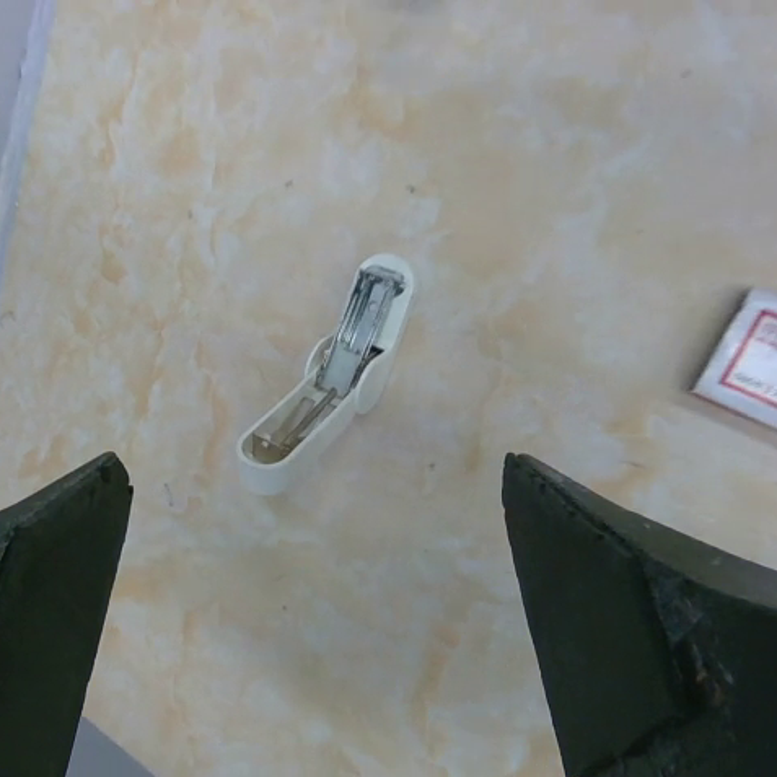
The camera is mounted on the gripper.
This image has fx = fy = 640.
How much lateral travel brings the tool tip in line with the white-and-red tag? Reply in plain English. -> It comes to 14.3 cm to the right.
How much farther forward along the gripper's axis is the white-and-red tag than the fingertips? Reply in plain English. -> Roughly 5.5 cm.
